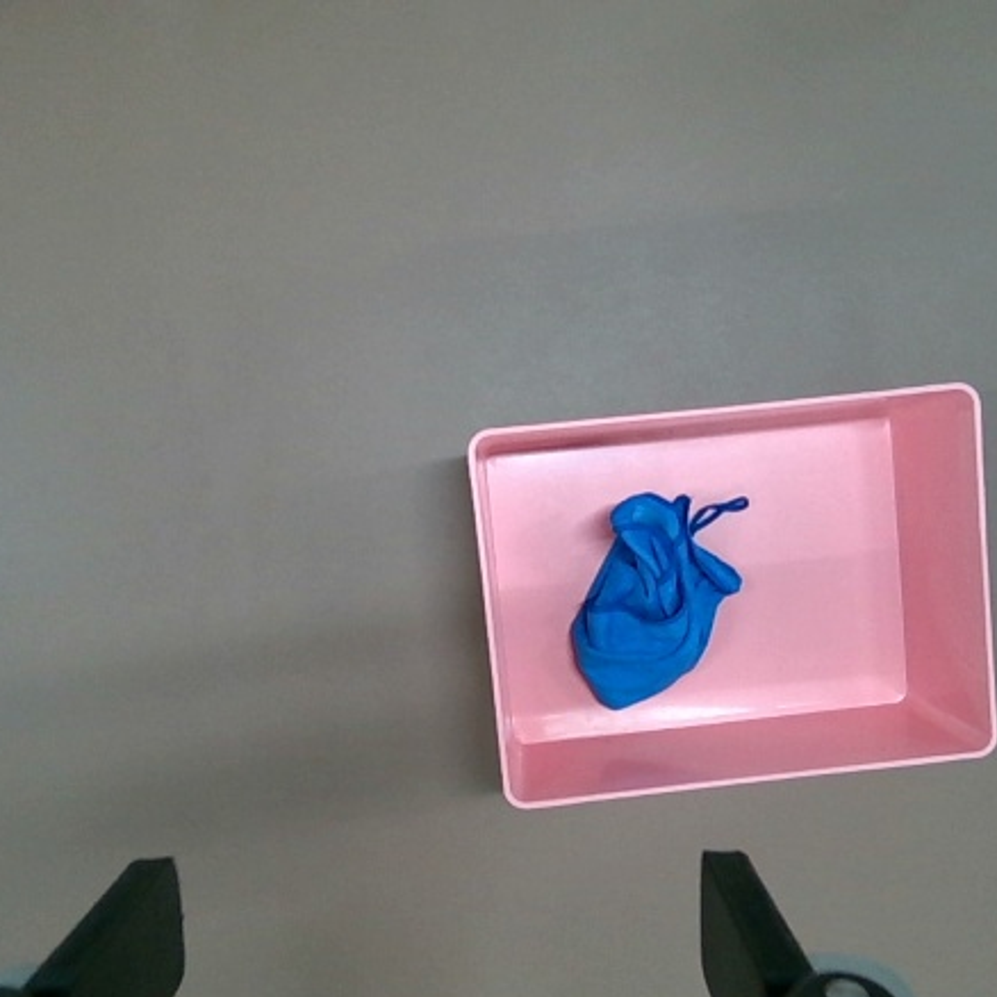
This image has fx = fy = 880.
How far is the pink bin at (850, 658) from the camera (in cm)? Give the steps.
True span: about 33.2 cm
Edge pixels: (489, 620), (987, 572)
Span in the image = sqrt((987 - 489)^2 + (620 - 572)^2) = 500 px
Distance = focal length * true span / span in the image = 880 * 33.2 / 500 = 58.4 cm
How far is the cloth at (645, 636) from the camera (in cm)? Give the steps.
True span: about 14.8 cm
Edge pixels: (621, 707), (689, 511)
Span in the image = sqrt((689 - 621)^2 + (707 - 511)^2) = 207 px
Distance = focal length * true span / span in the image = 880 * 14.8 / 207 = 62.9 cm
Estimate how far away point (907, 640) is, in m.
0.647
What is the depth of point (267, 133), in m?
0.608
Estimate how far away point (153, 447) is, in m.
0.625
